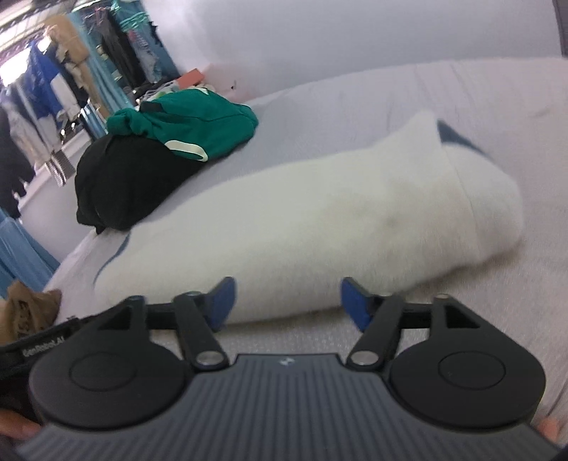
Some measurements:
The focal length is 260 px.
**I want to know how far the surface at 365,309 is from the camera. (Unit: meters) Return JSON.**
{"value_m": 0.094}

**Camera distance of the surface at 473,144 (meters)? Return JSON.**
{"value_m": 0.266}

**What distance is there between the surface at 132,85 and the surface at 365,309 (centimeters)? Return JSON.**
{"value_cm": 198.3}

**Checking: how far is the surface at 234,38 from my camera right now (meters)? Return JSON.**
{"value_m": 1.549}

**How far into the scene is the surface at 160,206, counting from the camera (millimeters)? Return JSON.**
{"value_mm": 538}

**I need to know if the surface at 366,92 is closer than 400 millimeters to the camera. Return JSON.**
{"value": false}

